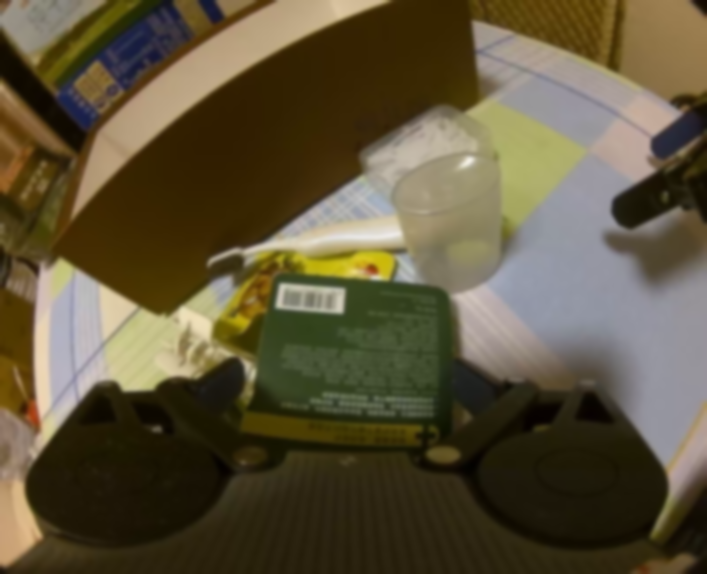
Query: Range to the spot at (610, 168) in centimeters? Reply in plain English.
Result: Depth: 17.9 cm.
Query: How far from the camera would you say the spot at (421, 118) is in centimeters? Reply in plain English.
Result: Close to 22.2 cm.
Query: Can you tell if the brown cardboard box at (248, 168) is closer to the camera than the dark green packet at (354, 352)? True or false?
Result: False
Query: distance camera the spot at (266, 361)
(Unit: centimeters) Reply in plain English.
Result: About 14.2 cm.
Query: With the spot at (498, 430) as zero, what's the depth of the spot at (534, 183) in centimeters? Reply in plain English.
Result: It's 12.9 cm farther away.
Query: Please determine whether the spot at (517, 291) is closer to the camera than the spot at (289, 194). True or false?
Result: True
